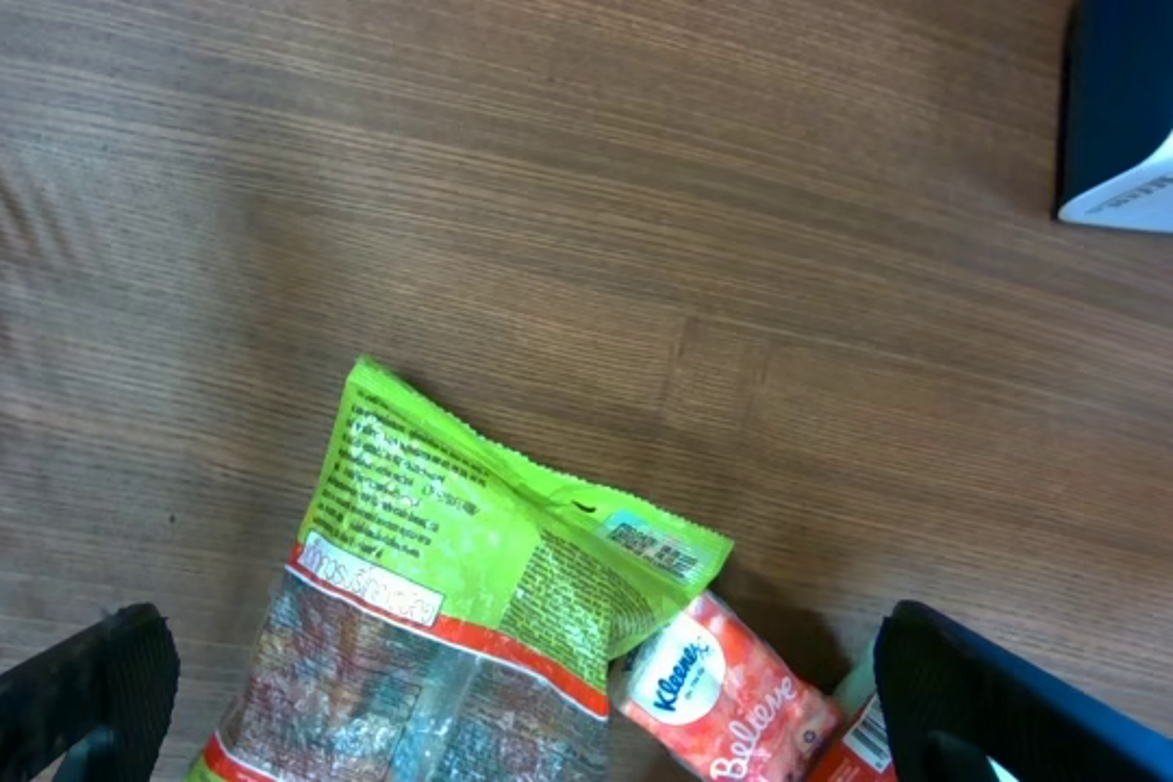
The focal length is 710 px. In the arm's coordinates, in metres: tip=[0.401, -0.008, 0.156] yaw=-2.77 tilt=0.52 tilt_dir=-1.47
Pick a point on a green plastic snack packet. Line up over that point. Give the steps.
Green plastic snack packet: pixel (487, 572)
Where the gripper would land: (465, 515)
Gap right in the picture ≈ 0.007 m
Gap up in the picture ≈ -0.017 m
Picture right, in the arm's axes = (cos(yaw), sin(yaw)) = (cos(-2.77), sin(-2.77)) = (-0.932, -0.363)
Picture up, in the arm's axes = (-sin(yaw), cos(yaw)) = (0.363, -0.932)
Move = gap right × picture right + gap up × picture up = 0.007 × (-0.932, -0.363) + (-0.017) × (0.363, -0.932) = (-0.013, 0.013) m
New position = tip + move = (0.401, -0.008) + (-0.013, 0.013) = (0.388, 0.005) m
Length of the move = √((-0.013)² + 0.013²) = 0.018 m
Lined up already (within 0.02 m)? 0.018 < 0.02, so yes
